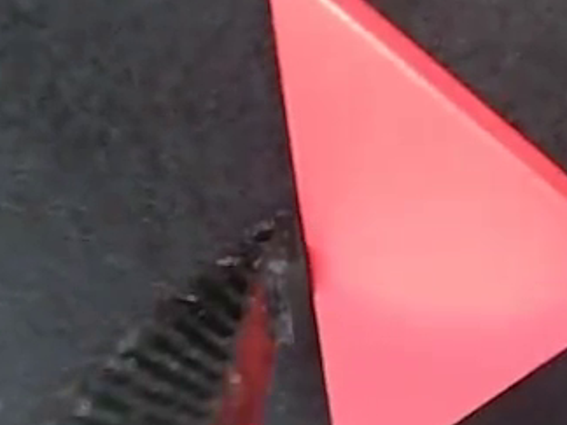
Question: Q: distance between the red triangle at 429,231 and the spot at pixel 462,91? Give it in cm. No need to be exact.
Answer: Approximately 2 centimeters.

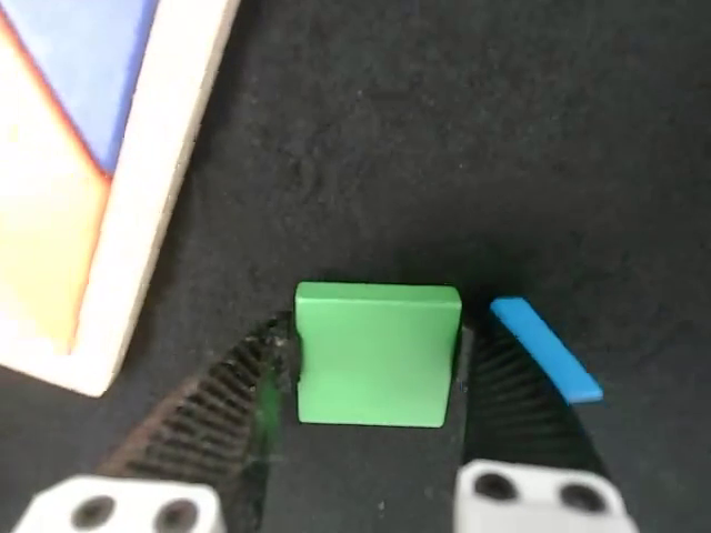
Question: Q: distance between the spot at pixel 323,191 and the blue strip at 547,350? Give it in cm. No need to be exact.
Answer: Approximately 6 centimeters.

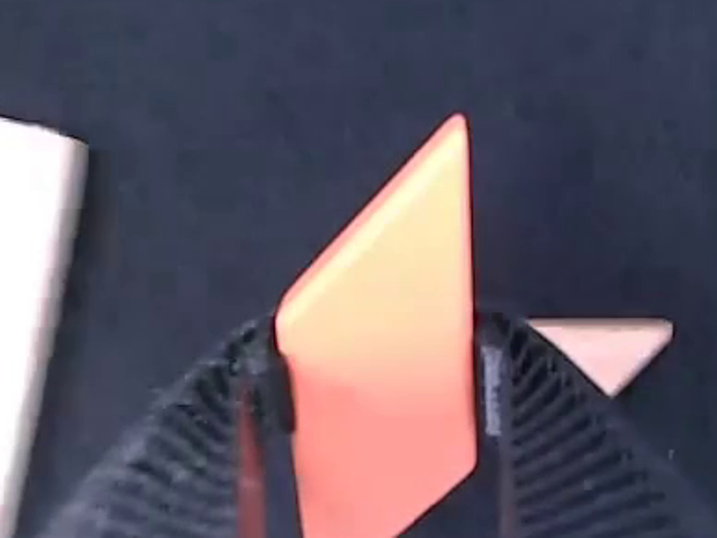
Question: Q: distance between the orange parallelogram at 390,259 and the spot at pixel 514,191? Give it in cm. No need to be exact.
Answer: Approximately 5 centimeters.

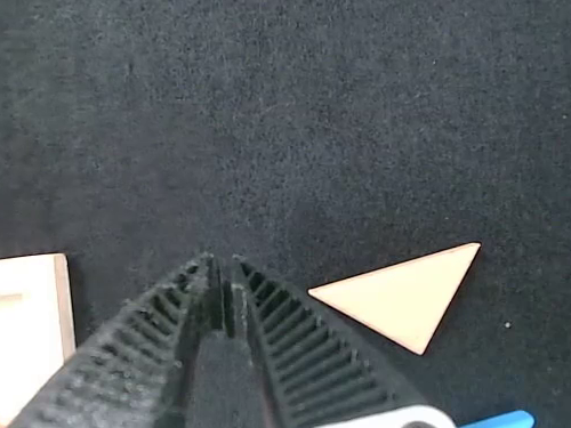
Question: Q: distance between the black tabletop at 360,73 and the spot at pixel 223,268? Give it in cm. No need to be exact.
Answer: Approximately 7 centimeters.

